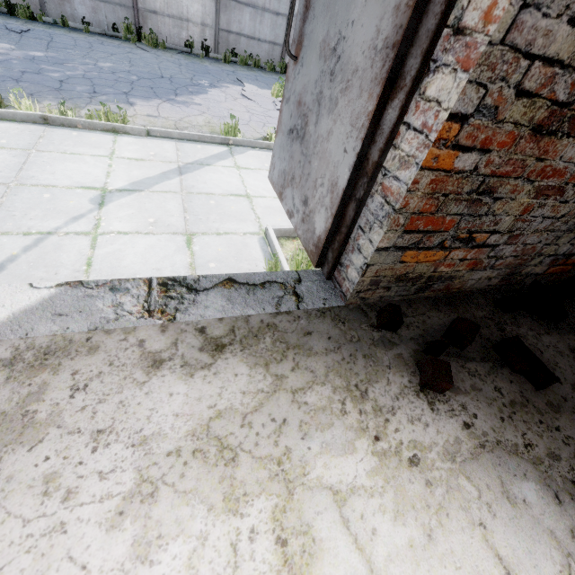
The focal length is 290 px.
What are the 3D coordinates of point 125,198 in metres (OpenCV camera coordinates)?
(-2.19, -1.21, 3.88)

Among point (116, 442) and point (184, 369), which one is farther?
point (184, 369)

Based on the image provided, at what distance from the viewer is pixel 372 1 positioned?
1152 millimetres

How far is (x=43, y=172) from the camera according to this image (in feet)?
12.8

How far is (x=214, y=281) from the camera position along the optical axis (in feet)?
5.01

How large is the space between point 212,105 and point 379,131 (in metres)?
7.82

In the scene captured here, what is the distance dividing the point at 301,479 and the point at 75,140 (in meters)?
5.91

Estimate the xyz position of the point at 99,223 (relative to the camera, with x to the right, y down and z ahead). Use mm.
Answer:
(-2240, -765, 3422)

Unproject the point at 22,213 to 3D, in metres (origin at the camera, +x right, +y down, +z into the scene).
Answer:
(-3.01, -0.84, 3.26)

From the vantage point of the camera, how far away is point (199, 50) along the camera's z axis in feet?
38.0

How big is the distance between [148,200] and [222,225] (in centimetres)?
107

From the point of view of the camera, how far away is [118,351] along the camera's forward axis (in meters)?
1.15

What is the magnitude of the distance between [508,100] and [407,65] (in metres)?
0.37

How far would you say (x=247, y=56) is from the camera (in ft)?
39.1

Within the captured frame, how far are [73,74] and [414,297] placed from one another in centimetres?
929

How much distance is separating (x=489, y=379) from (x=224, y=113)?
7961 mm

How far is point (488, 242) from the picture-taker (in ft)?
5.20

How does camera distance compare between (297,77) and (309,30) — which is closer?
(309,30)

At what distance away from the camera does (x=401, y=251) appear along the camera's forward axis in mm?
1412

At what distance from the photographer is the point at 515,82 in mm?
937

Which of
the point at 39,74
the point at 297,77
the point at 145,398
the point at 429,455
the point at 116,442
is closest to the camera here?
the point at 116,442

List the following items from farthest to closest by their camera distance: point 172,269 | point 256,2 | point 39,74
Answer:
point 256,2
point 39,74
point 172,269

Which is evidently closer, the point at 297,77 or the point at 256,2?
the point at 297,77
